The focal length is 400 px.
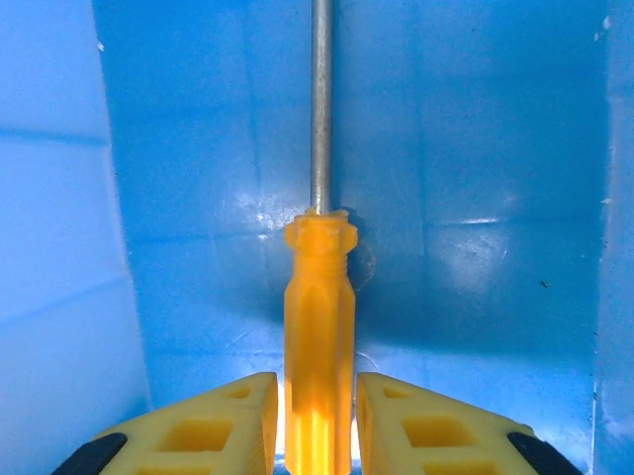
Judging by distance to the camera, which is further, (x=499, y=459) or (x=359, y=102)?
(x=359, y=102)

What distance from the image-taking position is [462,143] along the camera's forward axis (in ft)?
0.311

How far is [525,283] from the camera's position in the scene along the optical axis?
98 millimetres

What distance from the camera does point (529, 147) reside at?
0.093 metres

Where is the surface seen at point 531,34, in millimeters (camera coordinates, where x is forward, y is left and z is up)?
(89, -48, 45)

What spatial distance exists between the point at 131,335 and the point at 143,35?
0.270 feet

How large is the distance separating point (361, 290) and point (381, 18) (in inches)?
2.61

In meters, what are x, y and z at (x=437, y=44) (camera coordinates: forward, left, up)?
(0.092, -0.028, 0.045)

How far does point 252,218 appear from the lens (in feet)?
0.348

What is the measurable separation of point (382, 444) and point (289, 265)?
0.172 feet

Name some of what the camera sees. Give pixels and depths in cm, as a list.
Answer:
- screwdriver (319, 298): 8.7 cm

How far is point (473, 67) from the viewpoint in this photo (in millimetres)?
92

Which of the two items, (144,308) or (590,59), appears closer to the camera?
(590,59)

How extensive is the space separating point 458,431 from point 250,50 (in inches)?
3.76

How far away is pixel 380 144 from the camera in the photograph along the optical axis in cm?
9.8

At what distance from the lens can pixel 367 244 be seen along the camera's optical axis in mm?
102

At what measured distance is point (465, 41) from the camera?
0.091m

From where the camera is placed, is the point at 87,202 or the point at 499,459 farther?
the point at 87,202
